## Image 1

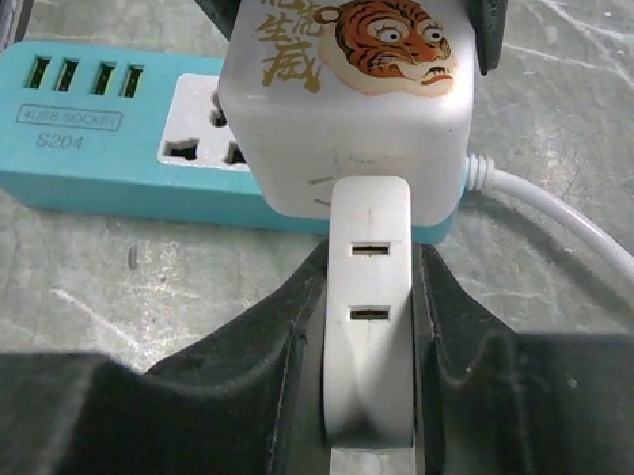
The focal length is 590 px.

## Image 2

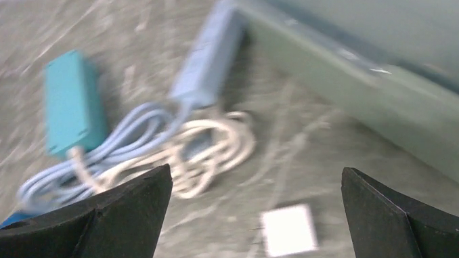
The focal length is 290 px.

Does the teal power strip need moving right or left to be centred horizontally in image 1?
Right
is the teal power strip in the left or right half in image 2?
Left
